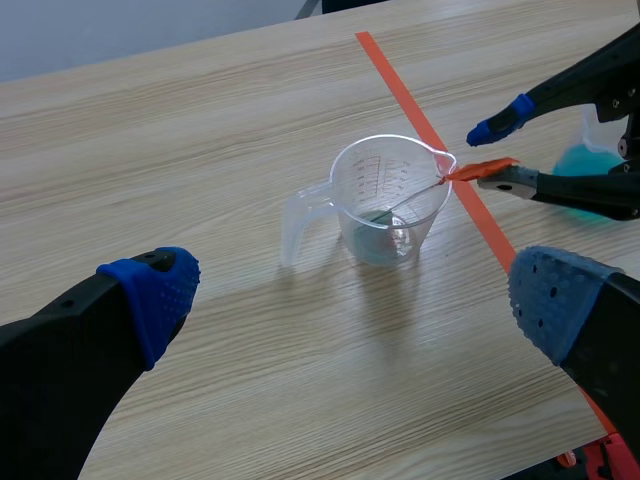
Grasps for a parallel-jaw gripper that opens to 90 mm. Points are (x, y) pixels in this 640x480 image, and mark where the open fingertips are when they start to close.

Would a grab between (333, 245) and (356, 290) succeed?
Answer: No

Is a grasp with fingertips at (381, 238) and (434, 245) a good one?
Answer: No

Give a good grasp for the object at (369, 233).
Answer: [[394, 221], [421, 263]]

